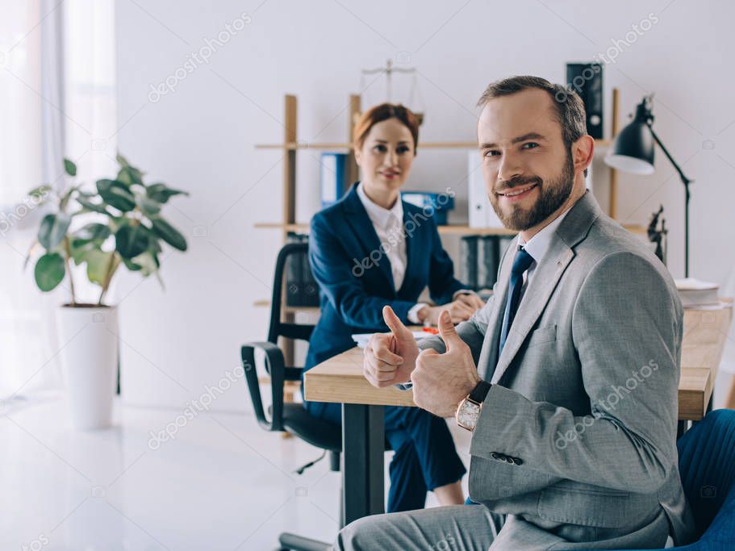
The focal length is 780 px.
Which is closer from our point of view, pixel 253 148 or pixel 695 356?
pixel 695 356

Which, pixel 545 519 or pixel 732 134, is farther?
pixel 732 134

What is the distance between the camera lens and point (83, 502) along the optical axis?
121 inches

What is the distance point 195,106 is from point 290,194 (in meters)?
0.80

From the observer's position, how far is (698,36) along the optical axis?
378 cm

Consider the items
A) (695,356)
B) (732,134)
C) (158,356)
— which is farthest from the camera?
(158,356)

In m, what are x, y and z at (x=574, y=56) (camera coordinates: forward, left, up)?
(3.89, -1.03, 1.09)

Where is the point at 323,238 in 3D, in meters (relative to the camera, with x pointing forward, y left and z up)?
(2.51, 0.14, 0.12)

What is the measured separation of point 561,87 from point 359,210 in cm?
135

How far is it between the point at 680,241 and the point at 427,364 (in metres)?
3.12

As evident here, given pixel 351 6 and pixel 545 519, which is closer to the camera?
pixel 545 519

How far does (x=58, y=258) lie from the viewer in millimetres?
3960

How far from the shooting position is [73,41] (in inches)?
186

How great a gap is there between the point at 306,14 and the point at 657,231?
2.23 m

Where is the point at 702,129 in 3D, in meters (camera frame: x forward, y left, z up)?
(3.81, -1.63, 0.71)

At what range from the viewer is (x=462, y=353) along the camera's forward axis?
114cm

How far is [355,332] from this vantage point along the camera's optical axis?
8.14 feet

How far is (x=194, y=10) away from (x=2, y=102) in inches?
45.9

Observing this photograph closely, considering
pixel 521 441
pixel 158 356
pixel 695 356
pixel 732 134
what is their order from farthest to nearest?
pixel 158 356 > pixel 732 134 > pixel 695 356 > pixel 521 441

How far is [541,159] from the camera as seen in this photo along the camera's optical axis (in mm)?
1250

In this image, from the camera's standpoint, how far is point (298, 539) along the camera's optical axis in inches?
103

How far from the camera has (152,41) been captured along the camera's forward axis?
4383mm

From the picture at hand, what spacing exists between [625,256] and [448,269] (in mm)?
1656
